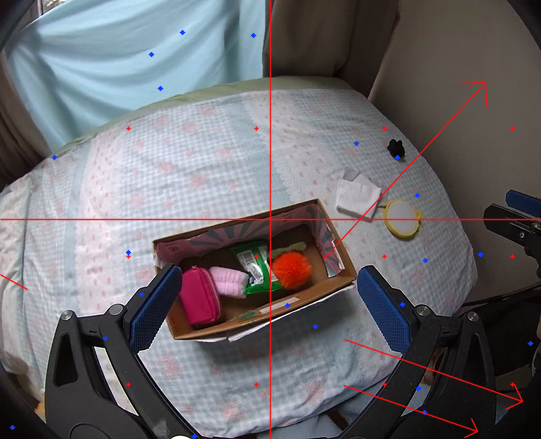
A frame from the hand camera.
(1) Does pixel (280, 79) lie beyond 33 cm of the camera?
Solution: yes
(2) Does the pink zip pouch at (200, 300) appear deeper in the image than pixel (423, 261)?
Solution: no
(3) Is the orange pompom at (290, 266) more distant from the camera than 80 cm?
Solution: no
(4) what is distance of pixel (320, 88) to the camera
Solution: about 73.7 cm
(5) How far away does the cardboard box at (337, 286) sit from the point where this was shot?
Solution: about 30.8 cm
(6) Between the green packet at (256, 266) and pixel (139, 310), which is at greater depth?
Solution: the green packet at (256, 266)
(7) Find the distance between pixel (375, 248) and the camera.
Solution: about 44.9 cm
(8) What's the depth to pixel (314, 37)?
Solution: about 62.2 cm
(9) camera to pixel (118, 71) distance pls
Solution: about 58.9 cm
